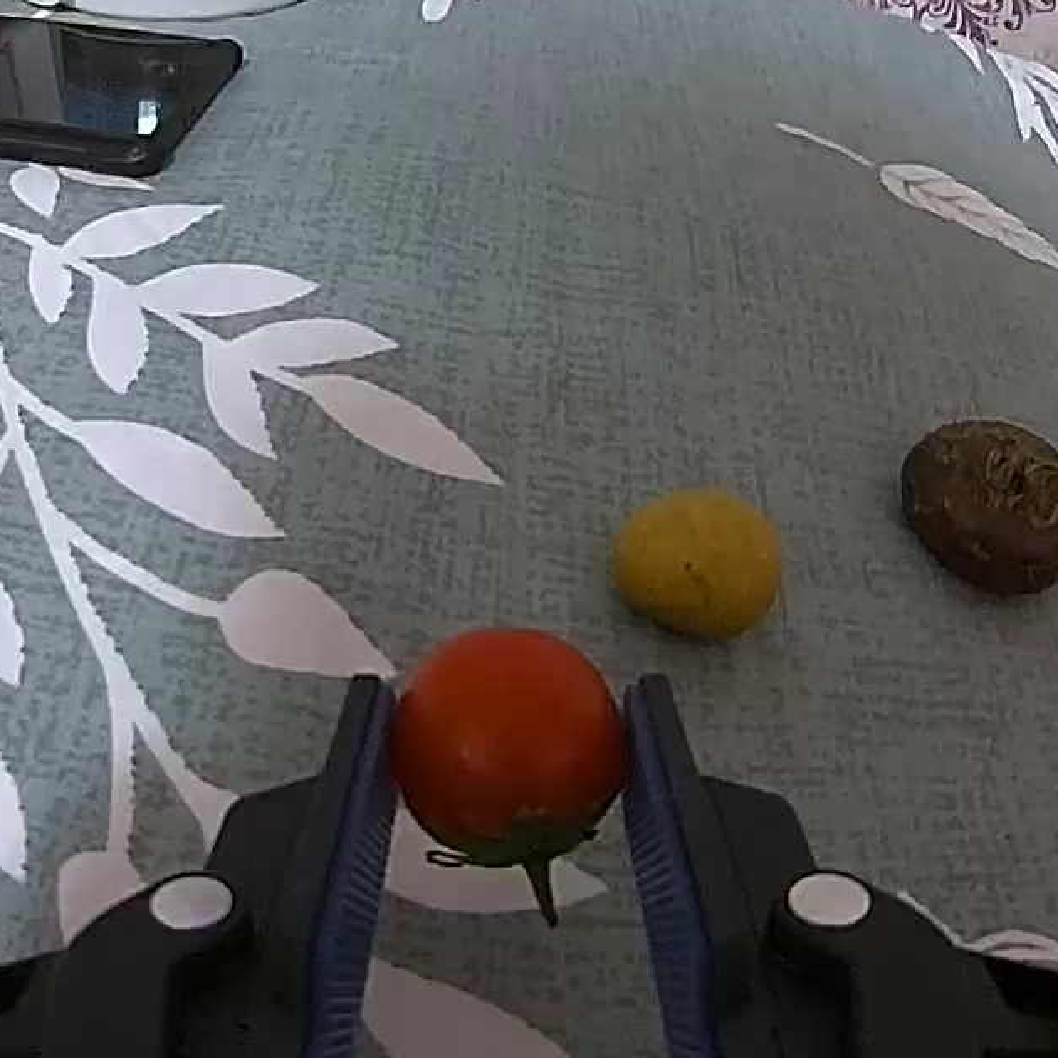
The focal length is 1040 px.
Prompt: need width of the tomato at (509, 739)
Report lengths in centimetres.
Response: Looks like 2.7cm.

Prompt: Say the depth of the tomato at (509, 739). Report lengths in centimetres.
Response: The camera is 11.0cm from the tomato at (509, 739).

